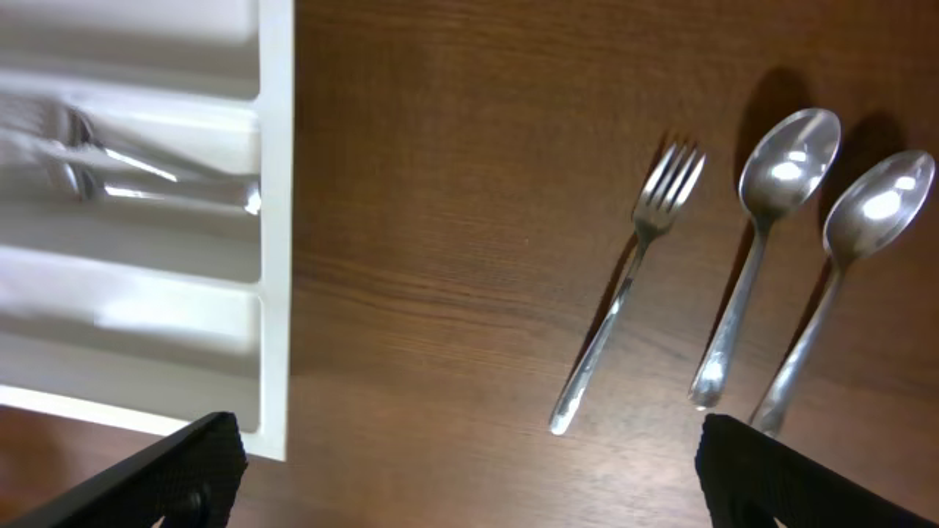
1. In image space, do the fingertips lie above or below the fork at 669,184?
In the image, the fingertips are below the fork at 669,184.
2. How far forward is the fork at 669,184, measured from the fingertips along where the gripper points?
That'd be 8.0 in.
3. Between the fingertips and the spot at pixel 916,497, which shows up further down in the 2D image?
The spot at pixel 916,497 is further down in the 2D image.
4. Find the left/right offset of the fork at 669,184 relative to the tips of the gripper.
4.7 in right, approximately.
